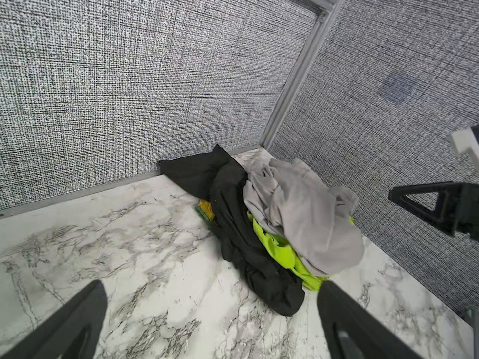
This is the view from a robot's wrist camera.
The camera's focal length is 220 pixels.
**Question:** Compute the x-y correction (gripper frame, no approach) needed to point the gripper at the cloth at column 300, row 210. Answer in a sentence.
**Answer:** The alignment correction needed for the cloth at column 300, row 210 in gripper coordinates is 18.2 centimetres right and 18.4 centimetres down.

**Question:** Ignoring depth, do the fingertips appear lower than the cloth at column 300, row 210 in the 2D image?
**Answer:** Yes.

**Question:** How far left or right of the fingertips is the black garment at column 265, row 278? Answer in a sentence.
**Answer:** To line the gripper up with the black garment, it needs to move 10.7 centimetres right.

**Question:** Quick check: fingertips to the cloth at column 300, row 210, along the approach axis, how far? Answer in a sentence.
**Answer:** The forward offset of the cloth at column 300, row 210 from the gripper's fingertips along the gripper's pointing direction is 28.9 centimetres.

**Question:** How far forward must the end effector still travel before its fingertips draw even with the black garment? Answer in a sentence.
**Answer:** Measured along the approach axis, the fingertips are short of the black garment by 22.0 centimetres.

